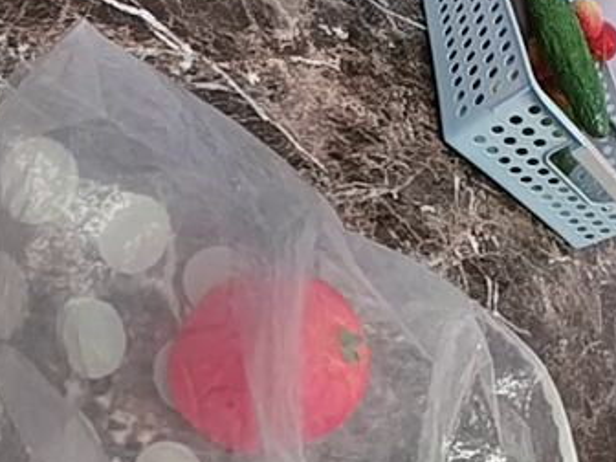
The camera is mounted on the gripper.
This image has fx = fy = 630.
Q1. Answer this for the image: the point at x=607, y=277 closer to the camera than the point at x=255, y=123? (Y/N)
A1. N

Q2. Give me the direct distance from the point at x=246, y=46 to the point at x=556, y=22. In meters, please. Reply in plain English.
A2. Roughly 0.283 m in a straight line.

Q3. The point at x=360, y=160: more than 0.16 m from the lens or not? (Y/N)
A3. Y

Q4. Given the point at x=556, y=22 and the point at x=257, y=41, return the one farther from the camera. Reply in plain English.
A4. Probably the point at x=556, y=22.

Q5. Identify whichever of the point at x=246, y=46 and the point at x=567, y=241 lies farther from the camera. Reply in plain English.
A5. The point at x=567, y=241 is further.

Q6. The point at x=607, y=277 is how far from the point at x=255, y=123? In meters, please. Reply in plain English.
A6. Just about 0.419 m.

